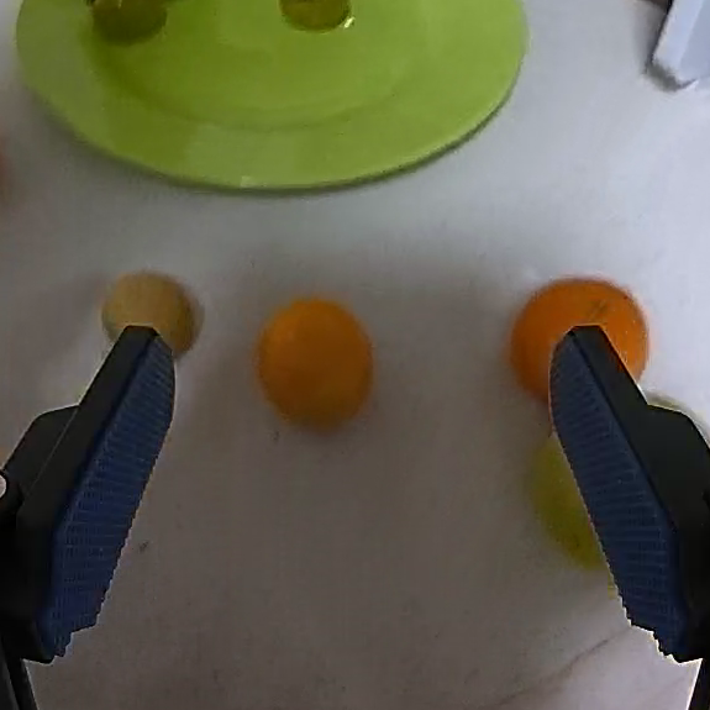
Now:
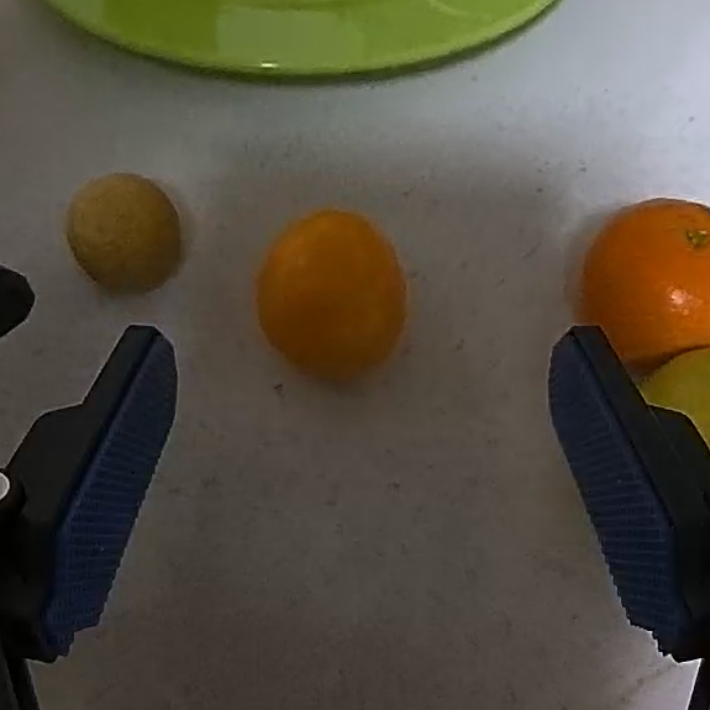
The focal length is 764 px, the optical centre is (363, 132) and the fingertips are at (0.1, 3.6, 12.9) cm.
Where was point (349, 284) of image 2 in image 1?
[328, 352]
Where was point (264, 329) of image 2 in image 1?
[262, 389]
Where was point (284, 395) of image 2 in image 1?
[278, 443]
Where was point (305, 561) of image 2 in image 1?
[291, 582]
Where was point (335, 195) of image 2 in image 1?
[313, 286]
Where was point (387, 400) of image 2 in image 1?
[361, 446]
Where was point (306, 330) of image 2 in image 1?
[295, 388]
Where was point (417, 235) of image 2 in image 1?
[381, 316]
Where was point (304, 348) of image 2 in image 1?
[294, 403]
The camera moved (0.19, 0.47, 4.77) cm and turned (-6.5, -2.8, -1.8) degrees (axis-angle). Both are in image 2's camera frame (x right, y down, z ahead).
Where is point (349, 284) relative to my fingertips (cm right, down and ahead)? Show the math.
In image 1: (328, 352)
Lens distortion: too large to triangulate
Depth ≈ 15.2 cm
Right of the camera = (x - centre x) * depth / focal length = (349 - 363) * 15.2 / 764 = -0.3 cm
Down from the camera = (y - centre y) * depth / focal length = (284 - 132) * 15.2 / 764 = 3.0 cm
Offset = (right, down, depth) - fingertips = (-0.3, 3.0, 15.2) - (0.1, 3.6, 12.9) = (-0.4, -0.6, 2.3) cm
Would the fingertips close on that exact spot? no
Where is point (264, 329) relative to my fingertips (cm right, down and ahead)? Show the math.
In image 1: (262, 389)
Lens distortion: too large to triangulate
Depth ≈ 15.9 cm
Right of the camera = (x - centre x) * depth / focal length = (264 - 363) * 15.9 / 764 = -2.1 cm
Down from the camera = (y - centre y) * depth / focal length = (329 - 132) * 15.9 / 764 = 4.1 cm
Offset = (right, down, depth) - fingertips = (-2.1, 4.1, 15.9) - (0.1, 3.6, 12.9) = (-2.2, 0.5, 3.0) cm
Would the fingertips close on that exact spot? no
